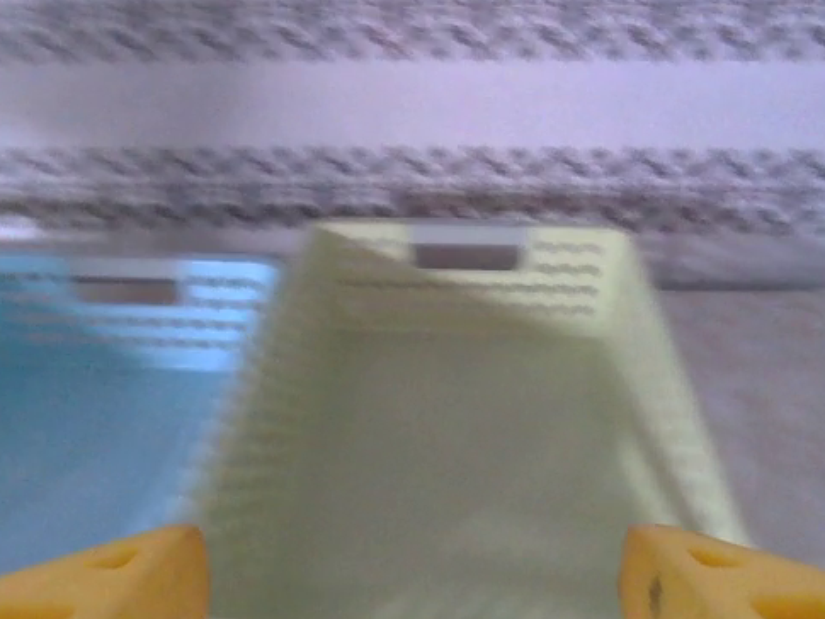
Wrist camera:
<question>To grab the yellow basket located at (465,410), do I steer left or right? Reply in plain English.</question>
<answer>Right, no doubt.</answer>
<question>To grab the blue basket located at (48,393), do I steer left or right? Reply in plain English.</question>
<answer>Left, no doubt.</answer>
<question>Suppose you drive the end effector forward by 70 centimeters. Would you still come up short of the blue basket located at (48,393)? True or false?</question>
<answer>false</answer>
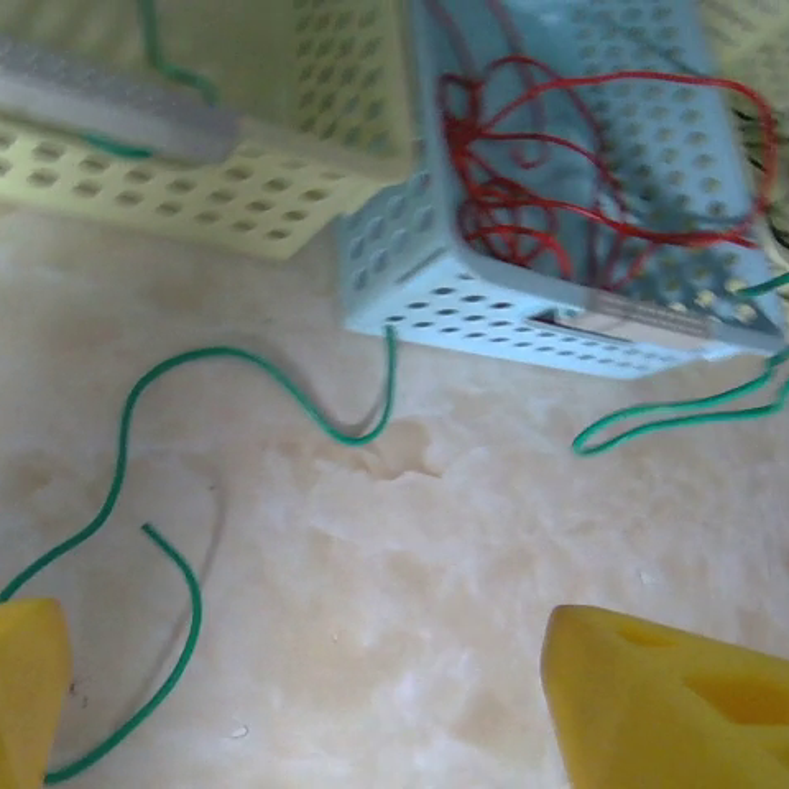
<question>To grab the blue basket located at (411,275), do I steer left or right? Reply in plain English.</question>
<answer>Right, no doubt.</answer>
<question>Suppose you drive the end effector forward by 9 centimeters. Would you still come up short of the blue basket located at (411,275)? True or false?</question>
<answer>true</answer>
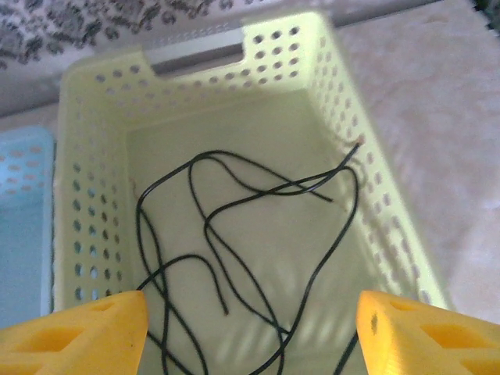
<question>To grab the blue basket located at (26,148), do I steer left or right? Reply in plain English.</question>
<answer>Left, no doubt.</answer>
<question>Suppose you drive the end effector forward by 10 centimeters. Would you still come up short of the yellow basket located at (283,107)? True or false?</question>
<answer>true</answer>
